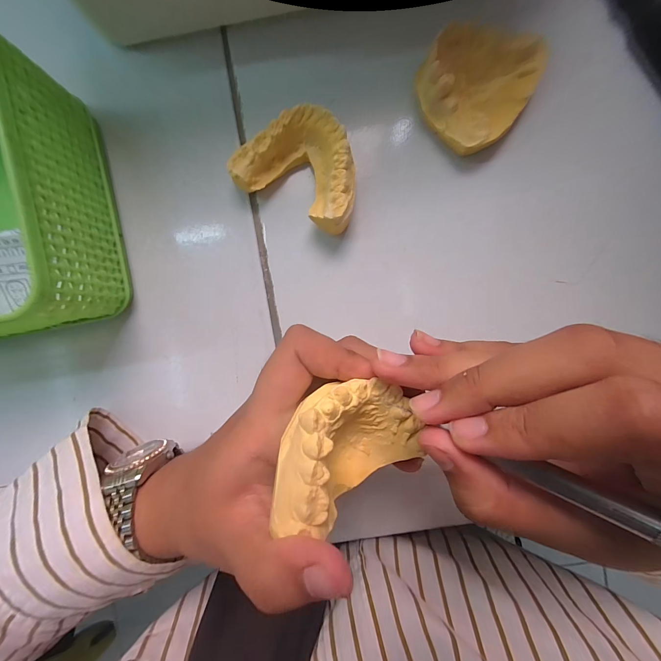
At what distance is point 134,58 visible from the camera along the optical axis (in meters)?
0.18

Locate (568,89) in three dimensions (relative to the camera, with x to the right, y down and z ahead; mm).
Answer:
(143, -144, 184)

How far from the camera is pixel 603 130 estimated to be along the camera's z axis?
188 millimetres

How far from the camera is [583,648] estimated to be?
0.13 m

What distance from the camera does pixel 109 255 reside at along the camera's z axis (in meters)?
0.17

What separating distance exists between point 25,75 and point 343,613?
297mm

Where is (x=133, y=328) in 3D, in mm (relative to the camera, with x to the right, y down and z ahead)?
(-122, -1, 190)

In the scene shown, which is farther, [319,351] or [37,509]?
[37,509]

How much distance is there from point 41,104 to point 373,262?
180 mm

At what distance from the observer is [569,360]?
0.08 meters

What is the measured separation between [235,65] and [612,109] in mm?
225

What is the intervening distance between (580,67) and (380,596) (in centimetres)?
31.4

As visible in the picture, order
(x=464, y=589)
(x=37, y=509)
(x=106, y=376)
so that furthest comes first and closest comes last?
(x=106, y=376) > (x=464, y=589) > (x=37, y=509)

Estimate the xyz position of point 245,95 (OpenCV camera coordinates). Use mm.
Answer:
(-51, -140, 183)

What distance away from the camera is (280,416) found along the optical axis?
0.11m

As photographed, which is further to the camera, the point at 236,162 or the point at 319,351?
the point at 236,162

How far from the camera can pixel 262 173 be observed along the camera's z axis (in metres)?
0.17

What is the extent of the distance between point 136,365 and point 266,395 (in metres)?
0.13

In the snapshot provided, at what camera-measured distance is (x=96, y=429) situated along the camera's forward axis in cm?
18.9

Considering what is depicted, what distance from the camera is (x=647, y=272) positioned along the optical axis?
0.19 meters

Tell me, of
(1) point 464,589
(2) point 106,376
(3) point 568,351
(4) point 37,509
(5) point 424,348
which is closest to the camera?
(3) point 568,351

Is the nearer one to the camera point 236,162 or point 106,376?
point 236,162

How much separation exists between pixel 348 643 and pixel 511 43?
1.038 feet
